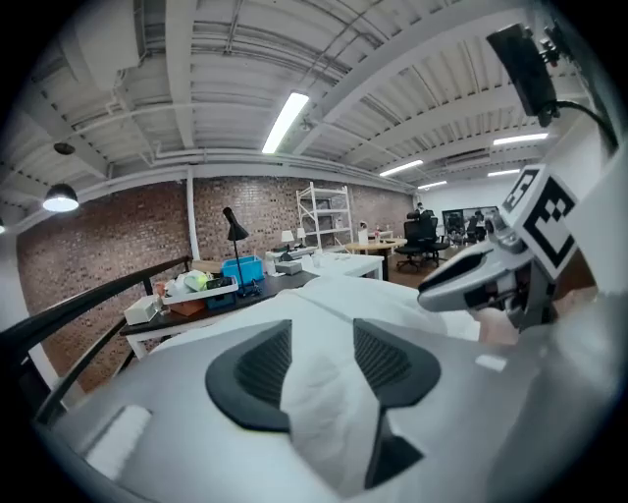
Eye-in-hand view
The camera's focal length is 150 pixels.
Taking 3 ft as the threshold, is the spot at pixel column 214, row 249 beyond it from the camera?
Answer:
Yes
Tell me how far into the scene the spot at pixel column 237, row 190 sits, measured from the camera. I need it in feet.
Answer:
~8.4 ft
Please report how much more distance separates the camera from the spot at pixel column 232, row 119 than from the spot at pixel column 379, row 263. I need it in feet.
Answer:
~1.6 ft
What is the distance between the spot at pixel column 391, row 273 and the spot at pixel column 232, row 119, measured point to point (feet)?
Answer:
~13.1 ft
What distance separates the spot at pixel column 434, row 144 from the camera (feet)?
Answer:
~9.2 ft
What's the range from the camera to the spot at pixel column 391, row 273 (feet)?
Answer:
~9.5 ft
